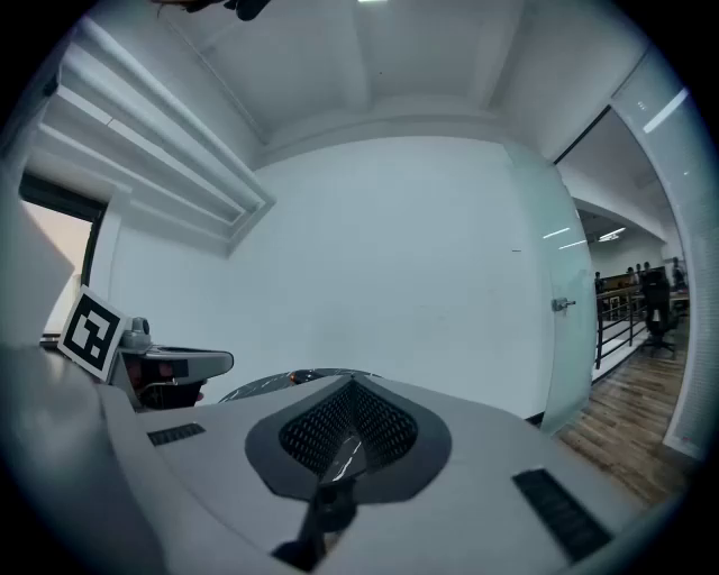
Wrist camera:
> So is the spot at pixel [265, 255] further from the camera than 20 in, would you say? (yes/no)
Yes
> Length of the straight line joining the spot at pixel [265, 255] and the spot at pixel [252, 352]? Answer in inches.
About 30.0 in
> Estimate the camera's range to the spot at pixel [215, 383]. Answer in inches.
About 44.2 in
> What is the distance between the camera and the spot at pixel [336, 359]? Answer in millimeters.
About 1046 mm
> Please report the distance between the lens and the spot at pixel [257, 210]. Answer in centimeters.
About 128.2 cm
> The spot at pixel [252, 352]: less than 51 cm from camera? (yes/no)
No
